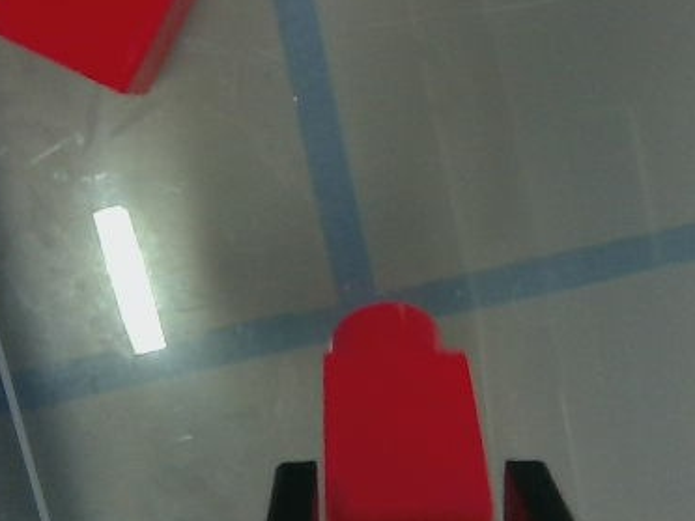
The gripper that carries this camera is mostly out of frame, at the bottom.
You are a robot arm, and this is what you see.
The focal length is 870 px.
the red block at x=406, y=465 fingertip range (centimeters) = 0.9
